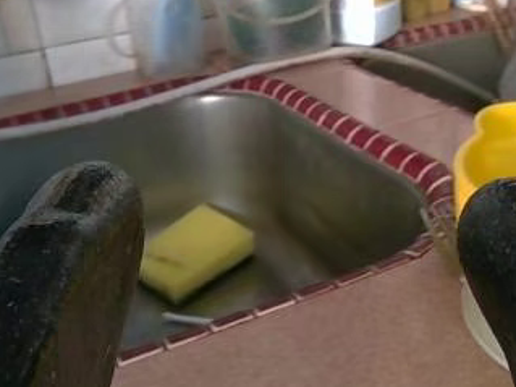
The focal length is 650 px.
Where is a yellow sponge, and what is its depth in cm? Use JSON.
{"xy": [199, 246], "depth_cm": 55.2}
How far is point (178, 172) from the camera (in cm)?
58.0
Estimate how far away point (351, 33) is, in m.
0.62
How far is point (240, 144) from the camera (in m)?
0.57
